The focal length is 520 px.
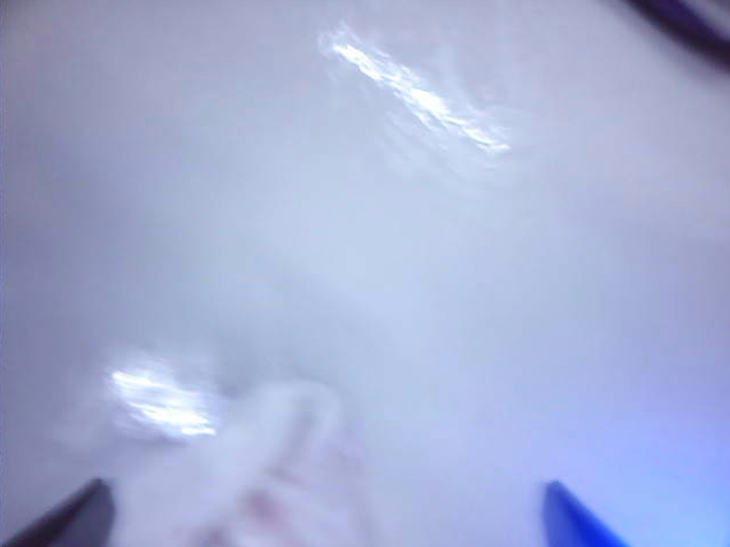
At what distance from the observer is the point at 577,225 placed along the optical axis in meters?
0.24

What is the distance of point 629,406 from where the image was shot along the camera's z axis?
21.2cm

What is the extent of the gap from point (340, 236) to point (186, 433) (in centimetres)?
10.0

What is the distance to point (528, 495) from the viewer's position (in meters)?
0.09

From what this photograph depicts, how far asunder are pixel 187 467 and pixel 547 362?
147 millimetres

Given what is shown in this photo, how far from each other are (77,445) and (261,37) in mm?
198

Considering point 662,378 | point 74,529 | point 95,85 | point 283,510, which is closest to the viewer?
point 74,529

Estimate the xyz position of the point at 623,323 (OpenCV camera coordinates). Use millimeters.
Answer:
(112, 22, 224)

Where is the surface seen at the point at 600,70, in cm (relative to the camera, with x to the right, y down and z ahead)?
(12.1, -10.5, 26.8)

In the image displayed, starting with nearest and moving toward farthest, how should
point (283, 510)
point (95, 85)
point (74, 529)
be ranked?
point (74, 529) → point (283, 510) → point (95, 85)

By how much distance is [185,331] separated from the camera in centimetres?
21.1

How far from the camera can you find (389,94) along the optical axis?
254 millimetres

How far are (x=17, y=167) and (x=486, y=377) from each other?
0.22m

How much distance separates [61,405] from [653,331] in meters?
0.24

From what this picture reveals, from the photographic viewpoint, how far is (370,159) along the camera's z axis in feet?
0.79

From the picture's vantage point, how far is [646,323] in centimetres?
22.5

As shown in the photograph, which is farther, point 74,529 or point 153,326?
point 153,326

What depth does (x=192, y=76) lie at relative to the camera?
24.9 centimetres

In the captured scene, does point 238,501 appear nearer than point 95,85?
Yes

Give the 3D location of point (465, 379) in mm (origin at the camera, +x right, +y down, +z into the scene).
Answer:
(41, 43, 211)

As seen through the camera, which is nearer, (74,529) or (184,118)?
(74,529)

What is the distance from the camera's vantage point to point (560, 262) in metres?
0.23

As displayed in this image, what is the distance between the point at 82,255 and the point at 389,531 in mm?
163
